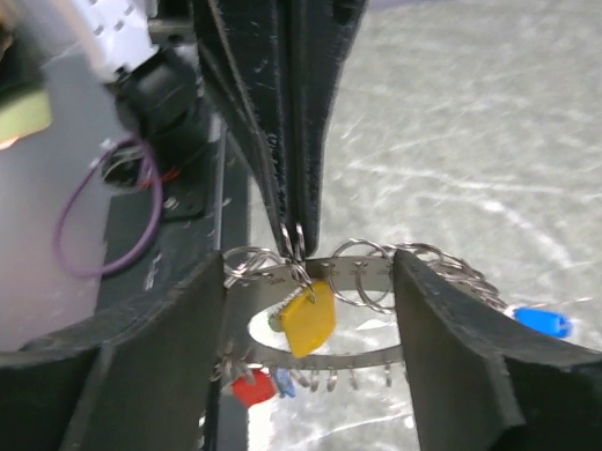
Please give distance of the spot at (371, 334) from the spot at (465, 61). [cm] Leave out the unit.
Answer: 40.1
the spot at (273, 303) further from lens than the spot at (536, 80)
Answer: No
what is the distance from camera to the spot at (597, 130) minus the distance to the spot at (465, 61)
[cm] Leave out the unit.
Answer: -9.3
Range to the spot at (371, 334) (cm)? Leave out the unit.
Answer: 41.7
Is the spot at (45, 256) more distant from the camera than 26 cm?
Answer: Yes
